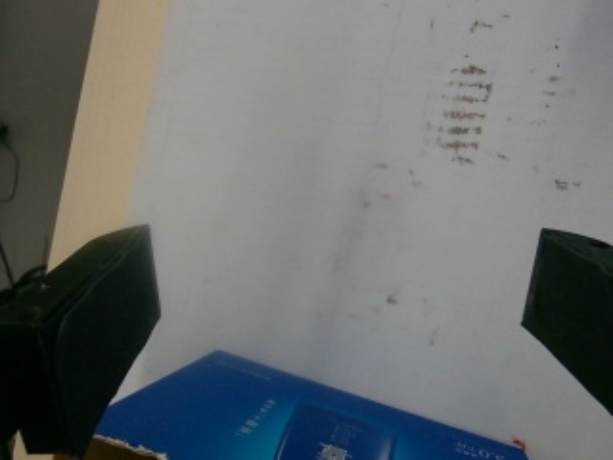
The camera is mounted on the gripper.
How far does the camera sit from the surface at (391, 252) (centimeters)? About 31.9 centimeters from the camera.
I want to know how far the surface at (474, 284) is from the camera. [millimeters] 305 millimeters or so.
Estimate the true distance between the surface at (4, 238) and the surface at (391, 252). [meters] 1.343 meters or so.
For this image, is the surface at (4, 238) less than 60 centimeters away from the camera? no
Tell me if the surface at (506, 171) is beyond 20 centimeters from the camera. yes
